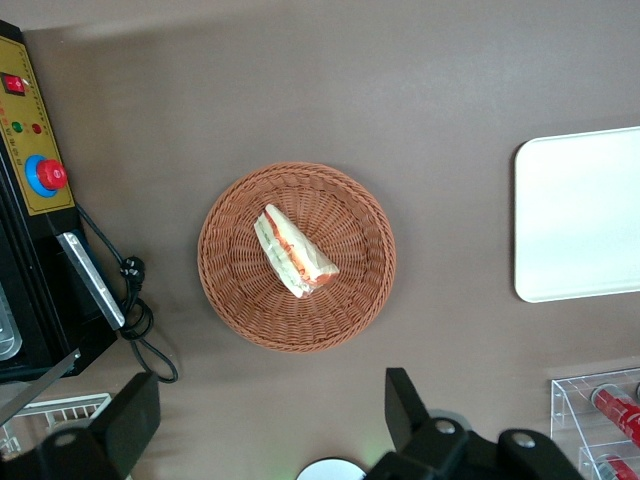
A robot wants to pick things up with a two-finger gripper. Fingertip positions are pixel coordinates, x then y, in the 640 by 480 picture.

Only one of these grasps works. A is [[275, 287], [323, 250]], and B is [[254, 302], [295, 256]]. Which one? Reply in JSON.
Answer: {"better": "A", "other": "finger_hits_object"}

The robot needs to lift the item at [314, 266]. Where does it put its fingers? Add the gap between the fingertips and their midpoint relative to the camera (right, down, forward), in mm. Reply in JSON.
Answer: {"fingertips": [[275, 289], [319, 244]], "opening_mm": 89, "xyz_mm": [-35, 30, 532]}

